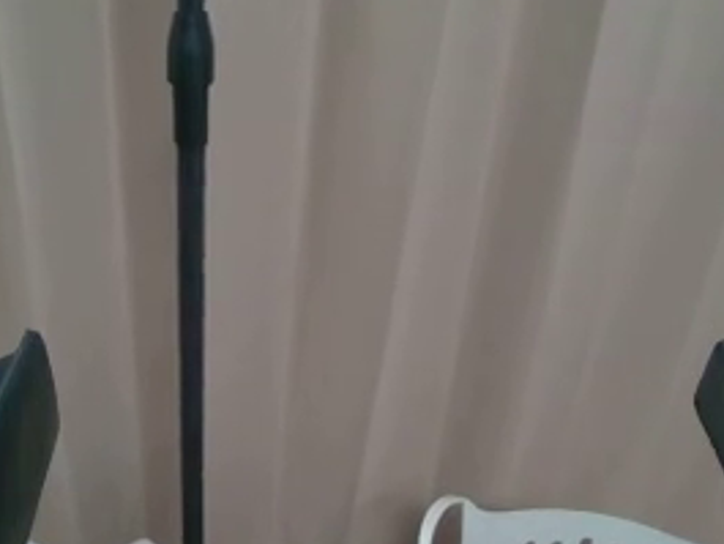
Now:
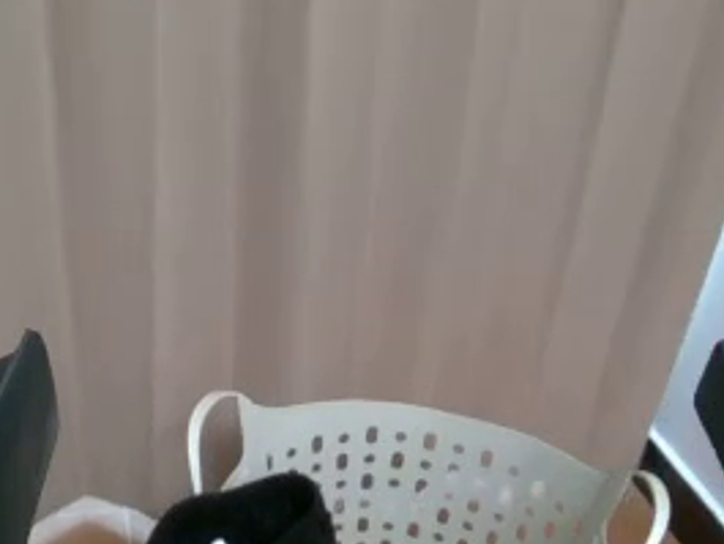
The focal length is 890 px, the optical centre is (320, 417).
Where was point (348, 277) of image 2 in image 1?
[571, 377]
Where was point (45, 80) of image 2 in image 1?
[303, 167]
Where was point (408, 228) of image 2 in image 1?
[641, 335]
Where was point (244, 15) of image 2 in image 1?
[511, 120]
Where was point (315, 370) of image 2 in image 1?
[523, 463]
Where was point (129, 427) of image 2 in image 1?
[329, 495]
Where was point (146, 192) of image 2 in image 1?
[386, 282]
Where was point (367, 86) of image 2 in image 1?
[625, 197]
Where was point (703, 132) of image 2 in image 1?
out of view
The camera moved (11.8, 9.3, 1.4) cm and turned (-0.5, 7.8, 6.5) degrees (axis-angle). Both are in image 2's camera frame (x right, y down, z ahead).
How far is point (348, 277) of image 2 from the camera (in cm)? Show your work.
In image 1: (571, 377)
Lens distortion: small
With the camera's turn undone = (571, 377) rotated by (0.5, -7.8, -6.5) degrees = (438, 350)
Disparity in x = 438 - 348 = 90 px
Pixels from centre = 438 - 320 = 118 px
Depth = (focal length · move right - pixels from centre · move ahead) / disparity = (890 · 11.8 - 118 · 1.4) / 90 = (10502 - 165.2) / 90 = 10336.8 / 90 = 114.9 cm
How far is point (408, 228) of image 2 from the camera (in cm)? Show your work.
In image 1: (641, 335)
Lens distortion: small
With the camera's turn undone = (641, 335) rotated by (0.5, -7.8, -6.5) degrees = (499, 303)
Disparity in x = 499 - 408 = 91 px
Pixels from centre = 499 - 320 = 179 px
Depth = (focal length · move right - pixels from centre · move ahead) / disparity = (890 · 11.8 - 179 · 1.4) / 91 = (10502 - 250.6) / 91 = 10251.4 / 91 = 112.7 cm
